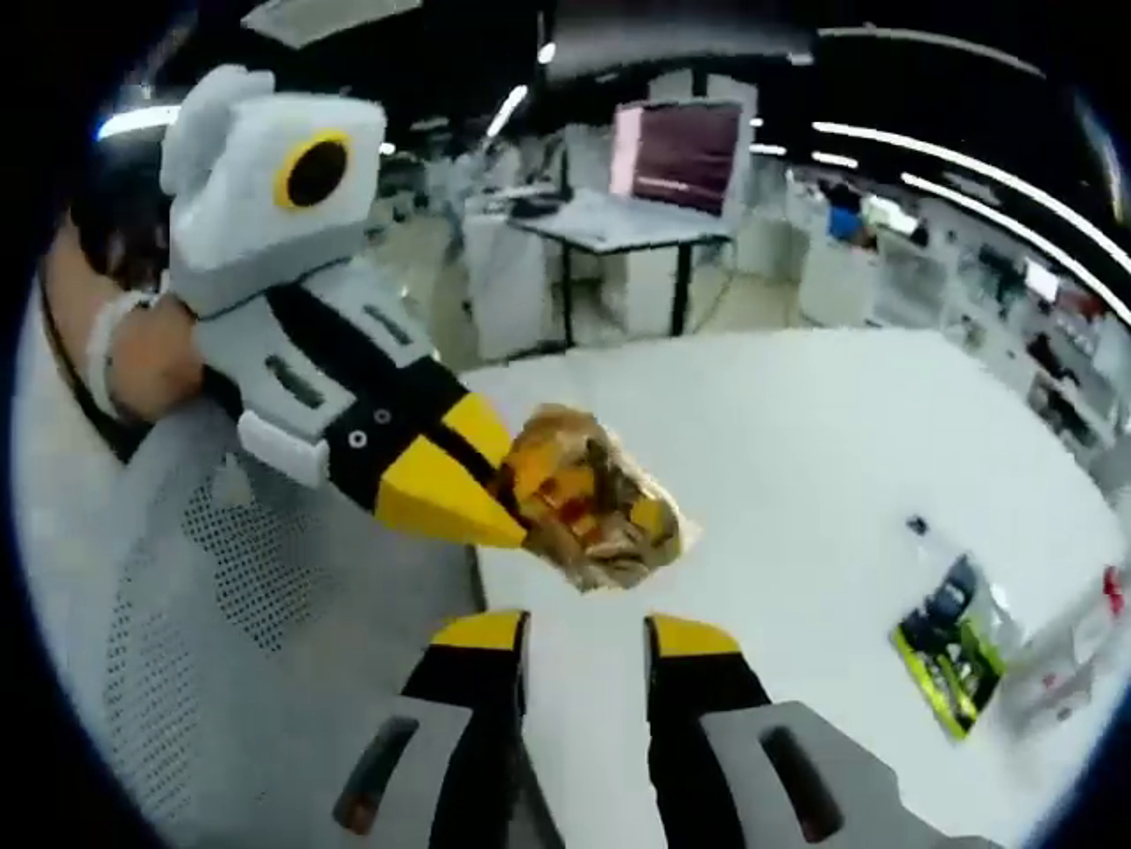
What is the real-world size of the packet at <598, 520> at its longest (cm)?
5.9 centimeters.

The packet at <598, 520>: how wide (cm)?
Maybe 4.2 centimeters.

